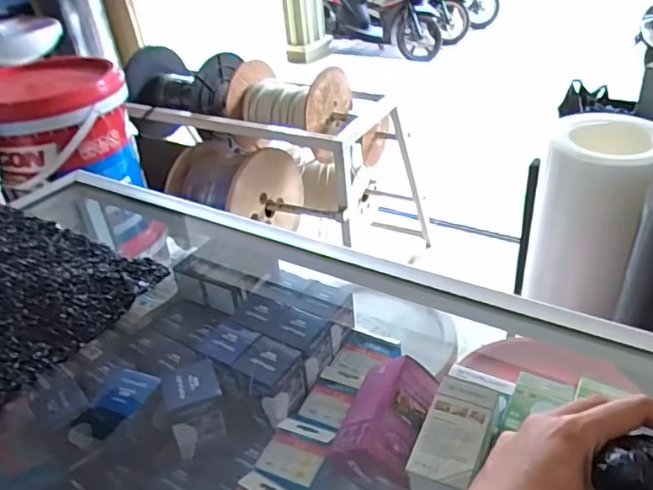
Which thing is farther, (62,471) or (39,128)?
(39,128)

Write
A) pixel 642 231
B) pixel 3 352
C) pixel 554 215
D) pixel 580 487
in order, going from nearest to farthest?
pixel 580 487, pixel 3 352, pixel 642 231, pixel 554 215

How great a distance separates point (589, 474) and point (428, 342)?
72.5cm

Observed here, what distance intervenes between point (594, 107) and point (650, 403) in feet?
5.23

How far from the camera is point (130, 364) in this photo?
0.61 m

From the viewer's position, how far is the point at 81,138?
1.17 metres

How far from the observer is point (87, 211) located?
2.717ft

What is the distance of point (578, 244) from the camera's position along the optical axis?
101.3 centimetres

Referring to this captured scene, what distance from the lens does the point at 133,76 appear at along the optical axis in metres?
1.83

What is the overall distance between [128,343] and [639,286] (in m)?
0.72

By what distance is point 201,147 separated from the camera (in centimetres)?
162.2

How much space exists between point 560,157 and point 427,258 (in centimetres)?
145.6

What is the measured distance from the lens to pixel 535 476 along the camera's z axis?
0.25 metres

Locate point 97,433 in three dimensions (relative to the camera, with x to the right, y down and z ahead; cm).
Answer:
(-23.5, 19.3, 57.7)

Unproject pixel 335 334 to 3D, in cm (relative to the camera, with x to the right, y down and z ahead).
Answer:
(1.1, 10.2, 62.0)

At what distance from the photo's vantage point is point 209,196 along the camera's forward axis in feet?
5.01

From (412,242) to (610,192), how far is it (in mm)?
1448

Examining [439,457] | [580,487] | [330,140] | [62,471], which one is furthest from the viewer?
[330,140]

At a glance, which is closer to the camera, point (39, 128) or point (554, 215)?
point (554, 215)

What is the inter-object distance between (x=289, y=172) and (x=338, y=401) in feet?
3.78

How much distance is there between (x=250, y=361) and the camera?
560 mm

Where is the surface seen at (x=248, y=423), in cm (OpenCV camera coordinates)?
(-7.8, 18.0, 55.5)

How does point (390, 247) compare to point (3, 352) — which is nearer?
point (3, 352)
